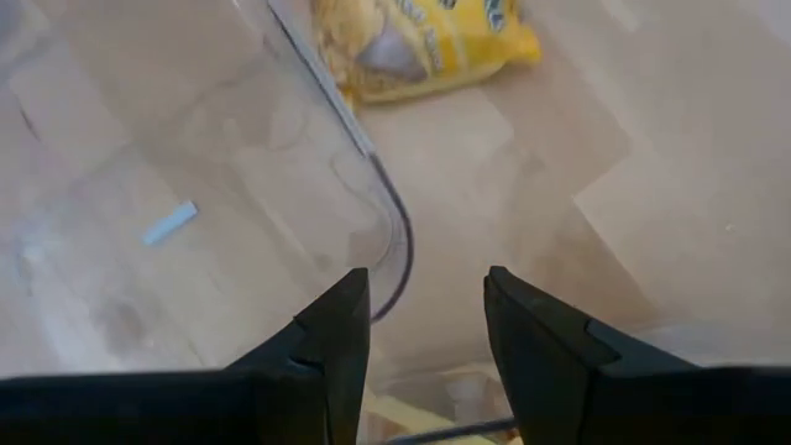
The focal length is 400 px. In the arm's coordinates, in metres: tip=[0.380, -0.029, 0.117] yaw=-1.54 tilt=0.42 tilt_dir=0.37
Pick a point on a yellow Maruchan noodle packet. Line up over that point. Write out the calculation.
Yellow Maruchan noodle packet: pixel (404, 48)
Spot straight below the gripper: (445, 262)
Offset right in the picture ≈ -0.020 m
Offset up in the picture ≈ 0.111 m
Picture right, in the arm's axes = (cos(yaw), sin(yaw)) = (cos(-1.54), sin(-1.54)) = (0.031, -1.000)
Picture up, in the arm's axes = (-sin(yaw), cos(yaw)) = (1.000, 0.031)
Move = offset right × picture right + offset up × picture up = -0.020 × (0.031, -1.000) + 0.111 × (1.000, 0.031) = (0.110, 0.023) m
Target = tip + move = (0.380, -0.029) + (0.110, 0.023) = (0.490, -0.006) m
Length of the move = √(0.110² + 0.023²) = 0.112 m
Lined up before the move (within 0.02 m)? 0.112 ≥ 0.02, so no
